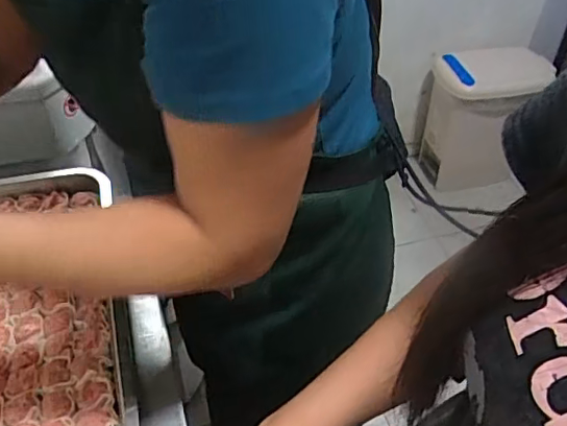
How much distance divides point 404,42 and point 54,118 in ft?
3.75

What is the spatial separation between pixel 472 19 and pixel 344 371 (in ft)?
5.07

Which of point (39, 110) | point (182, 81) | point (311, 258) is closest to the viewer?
point (182, 81)

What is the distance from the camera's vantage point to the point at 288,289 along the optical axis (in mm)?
600

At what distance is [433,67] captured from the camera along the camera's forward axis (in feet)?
5.76

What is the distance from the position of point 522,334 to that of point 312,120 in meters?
0.20

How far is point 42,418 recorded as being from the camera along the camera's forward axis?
51.3cm

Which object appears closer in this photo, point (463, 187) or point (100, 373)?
point (100, 373)

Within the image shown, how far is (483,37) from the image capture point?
1.75 meters

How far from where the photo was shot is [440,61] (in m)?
1.74

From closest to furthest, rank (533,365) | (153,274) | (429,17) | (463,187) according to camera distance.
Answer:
(533,365), (153,274), (429,17), (463,187)

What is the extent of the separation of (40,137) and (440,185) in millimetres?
1317

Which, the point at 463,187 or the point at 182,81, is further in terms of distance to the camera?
the point at 463,187

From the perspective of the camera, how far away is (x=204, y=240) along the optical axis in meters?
0.39

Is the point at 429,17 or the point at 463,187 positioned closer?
the point at 429,17

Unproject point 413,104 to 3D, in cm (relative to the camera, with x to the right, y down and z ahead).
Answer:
(42.1, -35.0, 186.6)

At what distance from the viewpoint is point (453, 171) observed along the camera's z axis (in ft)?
6.02

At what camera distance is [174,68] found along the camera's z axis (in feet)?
1.14

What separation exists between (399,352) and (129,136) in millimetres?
292

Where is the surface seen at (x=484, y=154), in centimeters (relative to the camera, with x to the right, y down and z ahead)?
(63.6, -18.7, 180.9)

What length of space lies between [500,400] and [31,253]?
0.30 meters

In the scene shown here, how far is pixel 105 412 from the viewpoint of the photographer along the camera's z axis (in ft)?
1.70

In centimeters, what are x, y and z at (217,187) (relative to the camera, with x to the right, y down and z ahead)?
(-4.1, -1.6, 36.8)
